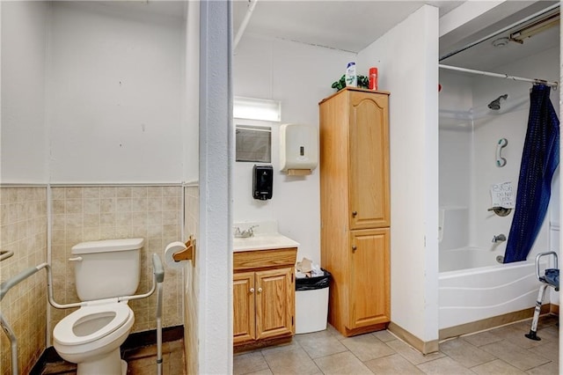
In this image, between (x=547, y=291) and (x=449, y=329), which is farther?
(x=547, y=291)

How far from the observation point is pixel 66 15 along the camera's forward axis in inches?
84.4

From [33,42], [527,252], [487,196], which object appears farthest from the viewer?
[487,196]

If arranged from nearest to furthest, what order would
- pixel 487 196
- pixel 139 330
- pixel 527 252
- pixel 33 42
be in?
1. pixel 33 42
2. pixel 139 330
3. pixel 527 252
4. pixel 487 196

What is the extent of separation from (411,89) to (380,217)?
105 cm

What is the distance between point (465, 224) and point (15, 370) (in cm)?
410

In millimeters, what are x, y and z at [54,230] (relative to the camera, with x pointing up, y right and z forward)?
(-307, -1634, 2094)

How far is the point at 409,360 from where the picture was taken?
204 cm

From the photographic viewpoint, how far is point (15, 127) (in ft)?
5.58

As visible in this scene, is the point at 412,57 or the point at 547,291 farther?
the point at 547,291

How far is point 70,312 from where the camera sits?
2.14m

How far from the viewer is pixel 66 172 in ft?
7.01

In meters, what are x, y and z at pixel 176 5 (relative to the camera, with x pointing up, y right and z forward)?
(1.41, -0.81, 2.26)

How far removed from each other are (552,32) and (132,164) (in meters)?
3.71

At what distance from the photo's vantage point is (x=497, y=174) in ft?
10.7

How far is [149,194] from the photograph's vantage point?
91.4 inches

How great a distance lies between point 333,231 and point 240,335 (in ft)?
3.65

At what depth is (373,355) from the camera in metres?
2.11

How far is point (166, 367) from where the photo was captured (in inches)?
80.8

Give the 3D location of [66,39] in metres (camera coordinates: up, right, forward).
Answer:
(1.09, -1.59, 2.15)

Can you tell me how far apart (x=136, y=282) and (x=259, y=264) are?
91 centimetres

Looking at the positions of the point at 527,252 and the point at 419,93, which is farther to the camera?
the point at 527,252

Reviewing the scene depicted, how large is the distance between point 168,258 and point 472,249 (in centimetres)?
347
